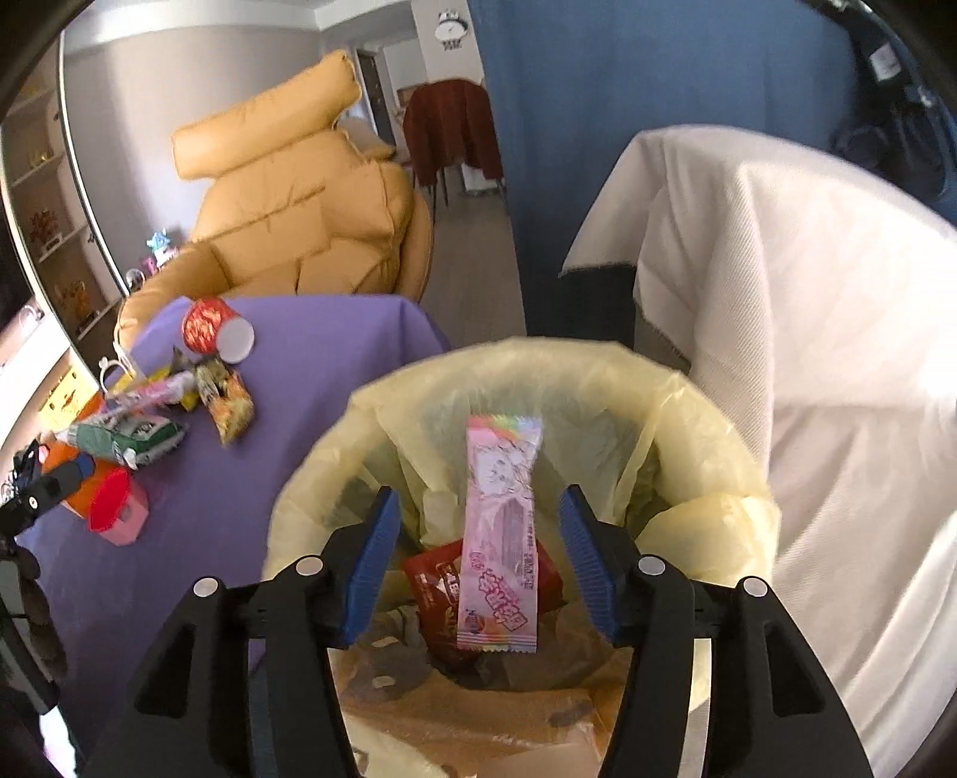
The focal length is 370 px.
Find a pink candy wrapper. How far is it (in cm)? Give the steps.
Position in the image: (502, 538)
Edges: (463, 532), (535, 536)
Apparent span = √((535 - 463)² + (536 - 532)²) = 72 px
True span ≈ 3.3 cm
Distance = focal length × true span / apparent span = 370 × 3.3 / 72 = 17.0 cm
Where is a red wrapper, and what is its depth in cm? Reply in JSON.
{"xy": [433, 584], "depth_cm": 16.1}
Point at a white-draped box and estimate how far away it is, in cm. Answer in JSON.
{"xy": [777, 298], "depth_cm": 17.4}
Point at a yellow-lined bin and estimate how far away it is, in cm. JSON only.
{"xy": [706, 419], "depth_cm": 14.7}
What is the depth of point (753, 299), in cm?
16.5
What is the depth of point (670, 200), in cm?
23.0
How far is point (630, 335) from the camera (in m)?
0.52
